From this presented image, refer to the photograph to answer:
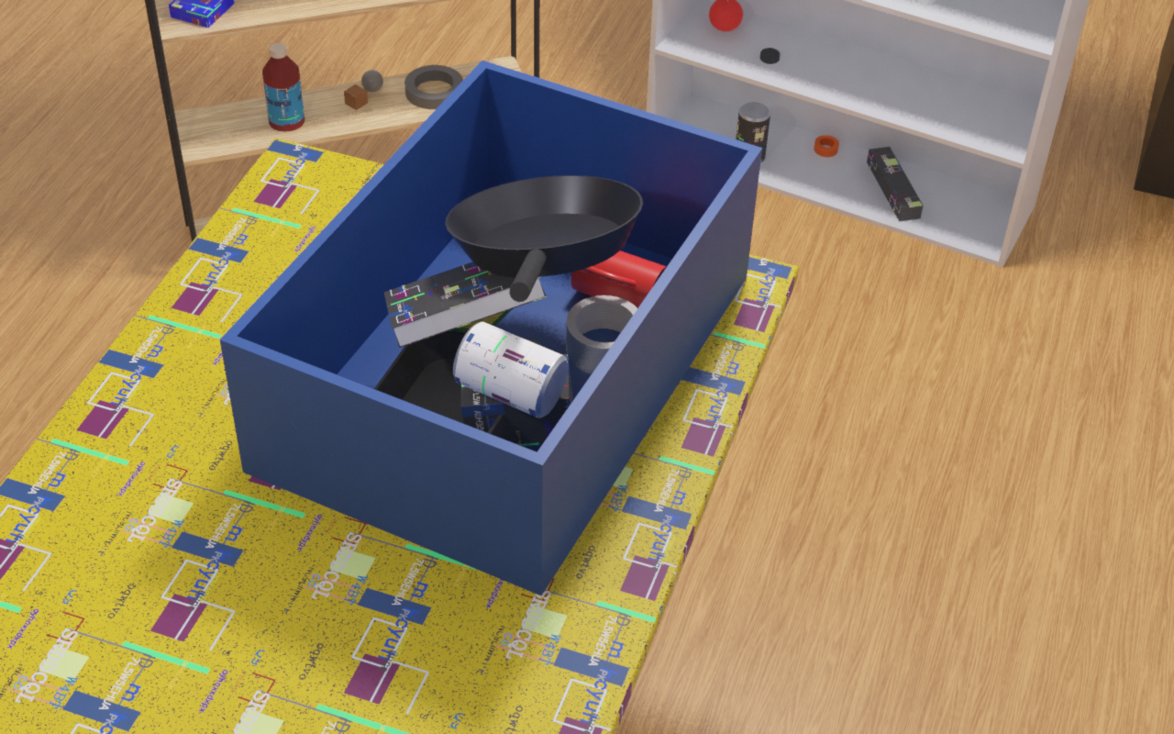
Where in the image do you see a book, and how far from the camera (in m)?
(450, 302), 2.024 m

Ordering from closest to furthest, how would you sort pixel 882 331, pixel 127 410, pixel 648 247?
1. pixel 127 410
2. pixel 648 247
3. pixel 882 331

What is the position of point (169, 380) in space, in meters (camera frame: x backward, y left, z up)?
(-2.163, 0.523, -0.017)

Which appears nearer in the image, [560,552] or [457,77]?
[560,552]

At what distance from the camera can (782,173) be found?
11.889 feet

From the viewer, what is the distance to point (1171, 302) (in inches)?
133.33

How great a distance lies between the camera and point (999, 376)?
3229 mm

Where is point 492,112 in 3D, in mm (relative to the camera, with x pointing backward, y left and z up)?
(-2321, 126, 342)

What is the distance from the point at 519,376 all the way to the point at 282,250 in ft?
1.959

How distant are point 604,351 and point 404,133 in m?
1.680

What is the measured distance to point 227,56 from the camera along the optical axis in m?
3.892

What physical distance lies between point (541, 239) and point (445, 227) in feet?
0.835

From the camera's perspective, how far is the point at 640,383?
6.626ft

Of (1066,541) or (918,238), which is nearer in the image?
(1066,541)

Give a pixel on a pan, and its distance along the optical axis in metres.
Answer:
(544, 225), 2.157 metres

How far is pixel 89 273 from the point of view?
11.053 feet

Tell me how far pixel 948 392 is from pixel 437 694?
5.299 feet

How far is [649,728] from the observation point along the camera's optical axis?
266.6 centimetres

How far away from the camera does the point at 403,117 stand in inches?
129.45
